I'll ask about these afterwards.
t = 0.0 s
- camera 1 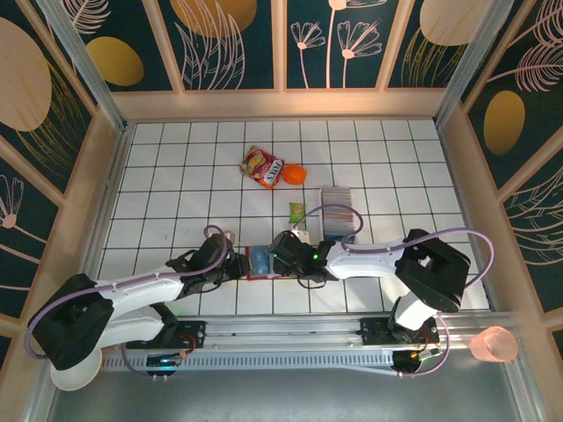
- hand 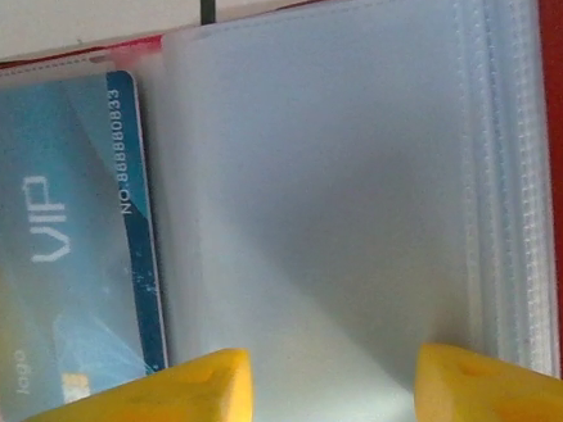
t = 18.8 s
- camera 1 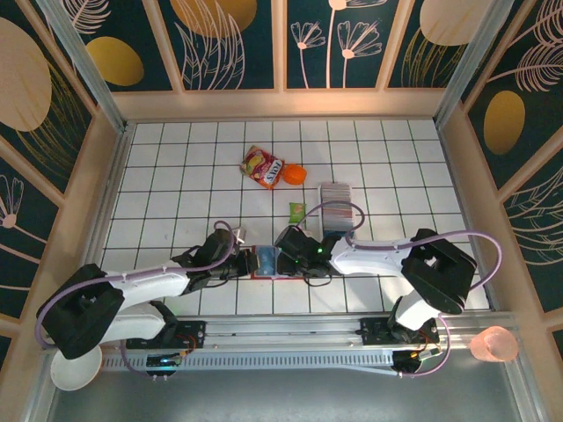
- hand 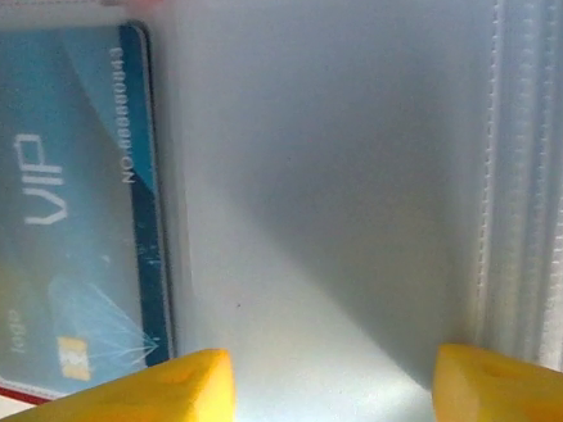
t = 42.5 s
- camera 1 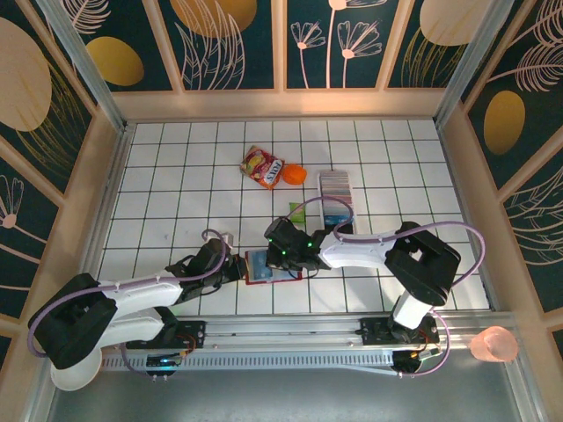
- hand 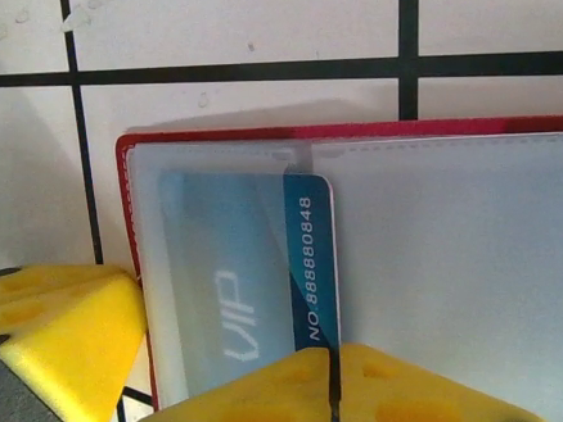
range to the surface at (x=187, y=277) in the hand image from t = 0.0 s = 0.107 meters
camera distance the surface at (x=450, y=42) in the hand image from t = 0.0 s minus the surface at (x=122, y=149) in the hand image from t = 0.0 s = -0.032 meters
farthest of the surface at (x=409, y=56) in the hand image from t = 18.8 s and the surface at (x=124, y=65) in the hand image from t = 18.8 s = the surface at (x=124, y=65) in the hand image from t = 18.8 s
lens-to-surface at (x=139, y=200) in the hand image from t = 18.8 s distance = 0.106 meters
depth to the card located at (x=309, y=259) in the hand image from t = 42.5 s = 0.103 meters
